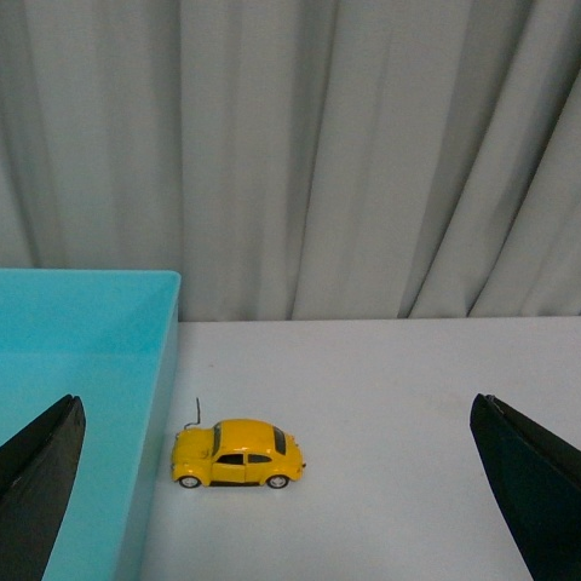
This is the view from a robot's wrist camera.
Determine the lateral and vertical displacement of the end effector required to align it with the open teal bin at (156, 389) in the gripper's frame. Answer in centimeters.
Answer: 5.7 to the left, 15.1 down
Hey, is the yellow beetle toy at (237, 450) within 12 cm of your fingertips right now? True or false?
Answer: false
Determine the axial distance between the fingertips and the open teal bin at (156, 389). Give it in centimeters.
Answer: 17.8
